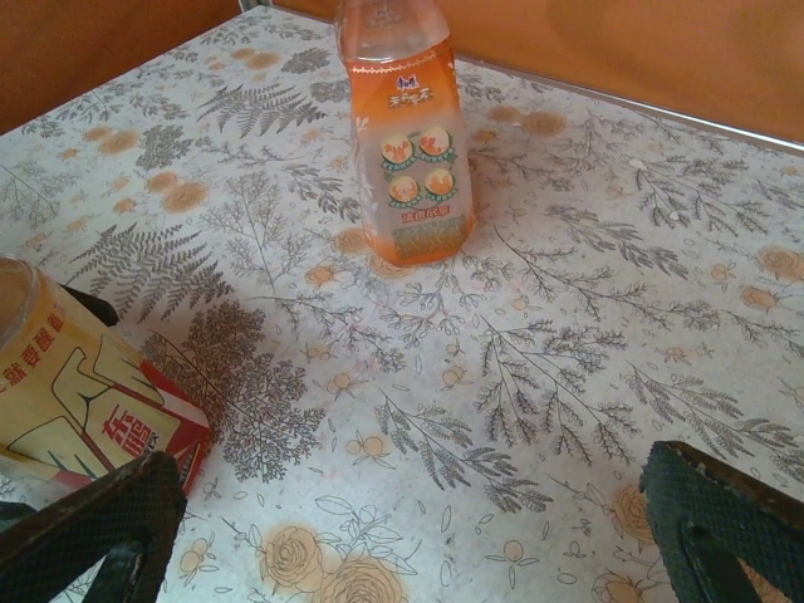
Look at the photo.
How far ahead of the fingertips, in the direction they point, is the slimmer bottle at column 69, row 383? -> About 8.3 centimetres
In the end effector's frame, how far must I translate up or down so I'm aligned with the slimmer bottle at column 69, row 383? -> 4.0 centimetres down
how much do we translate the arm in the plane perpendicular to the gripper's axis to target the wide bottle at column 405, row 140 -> 0.2 centimetres left; 3.4 centimetres up
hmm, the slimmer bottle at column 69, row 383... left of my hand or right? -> Left
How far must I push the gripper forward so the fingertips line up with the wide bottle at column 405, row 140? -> About 19.8 centimetres
